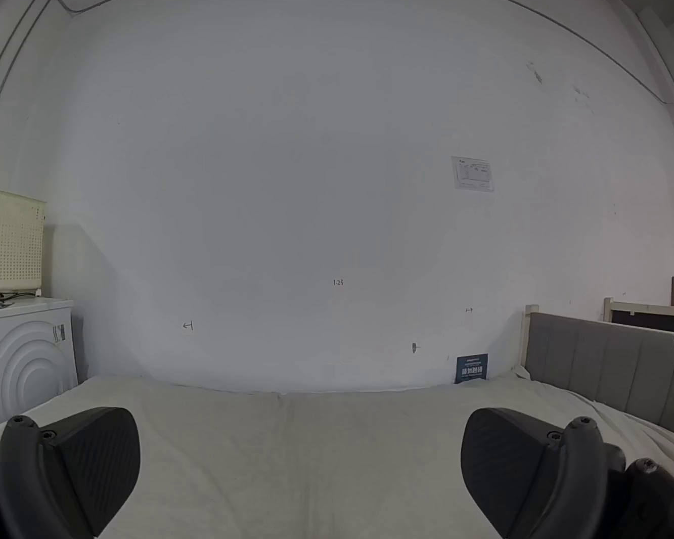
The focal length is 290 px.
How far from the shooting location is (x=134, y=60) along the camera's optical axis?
108.5 centimetres

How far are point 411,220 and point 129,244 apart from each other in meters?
1.286

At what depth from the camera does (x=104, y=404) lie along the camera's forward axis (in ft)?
2.274

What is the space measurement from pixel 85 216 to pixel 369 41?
5.772 feet

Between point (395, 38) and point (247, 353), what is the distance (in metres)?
1.784

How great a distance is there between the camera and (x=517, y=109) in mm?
1329

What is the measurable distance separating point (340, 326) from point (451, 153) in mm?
961

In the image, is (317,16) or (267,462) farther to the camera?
(317,16)

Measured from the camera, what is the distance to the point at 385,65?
1.237 metres

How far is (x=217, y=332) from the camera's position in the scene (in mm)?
1123

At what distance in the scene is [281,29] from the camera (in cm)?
117.9

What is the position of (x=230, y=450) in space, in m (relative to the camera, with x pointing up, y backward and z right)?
(-0.483, -0.630, -0.265)

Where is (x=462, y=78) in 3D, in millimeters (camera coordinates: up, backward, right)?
(1045, -1290, 736)

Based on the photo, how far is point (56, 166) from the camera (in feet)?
3.386

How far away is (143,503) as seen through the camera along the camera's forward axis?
14.01 inches

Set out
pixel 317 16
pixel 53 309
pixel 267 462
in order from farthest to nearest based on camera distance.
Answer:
pixel 317 16 > pixel 53 309 > pixel 267 462

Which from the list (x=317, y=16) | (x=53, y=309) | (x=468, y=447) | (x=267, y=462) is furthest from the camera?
(x=317, y=16)

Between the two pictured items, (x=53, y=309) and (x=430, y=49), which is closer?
(x=53, y=309)

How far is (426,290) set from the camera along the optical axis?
1.228 metres

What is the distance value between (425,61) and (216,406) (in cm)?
188.8

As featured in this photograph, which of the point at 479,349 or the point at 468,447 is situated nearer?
the point at 468,447

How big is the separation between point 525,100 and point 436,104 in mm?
700

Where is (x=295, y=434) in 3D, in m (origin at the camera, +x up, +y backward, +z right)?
(-0.492, -0.761, -0.110)
